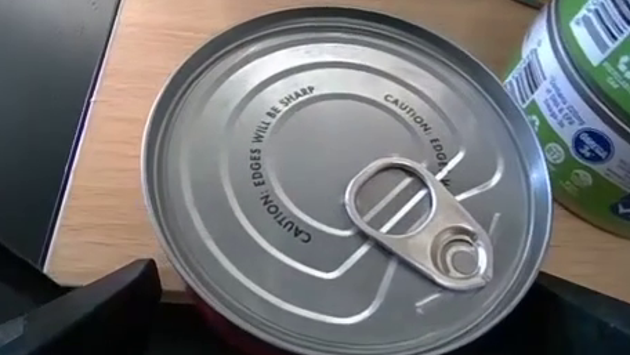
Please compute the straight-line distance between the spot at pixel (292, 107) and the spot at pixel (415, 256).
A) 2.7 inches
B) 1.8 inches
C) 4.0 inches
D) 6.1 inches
B
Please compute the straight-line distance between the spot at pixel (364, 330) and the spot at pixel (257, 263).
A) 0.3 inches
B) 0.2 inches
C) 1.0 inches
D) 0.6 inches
C
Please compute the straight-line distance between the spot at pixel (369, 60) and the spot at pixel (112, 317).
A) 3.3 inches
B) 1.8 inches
A
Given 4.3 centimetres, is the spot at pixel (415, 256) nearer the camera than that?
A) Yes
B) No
B
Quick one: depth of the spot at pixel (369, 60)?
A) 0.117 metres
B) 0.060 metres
A
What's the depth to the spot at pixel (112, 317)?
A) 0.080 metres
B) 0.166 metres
A
